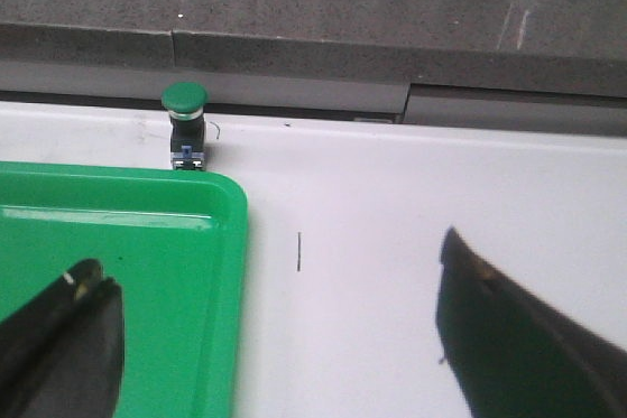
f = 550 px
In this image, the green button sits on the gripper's left.
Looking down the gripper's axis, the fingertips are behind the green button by 340 mm.
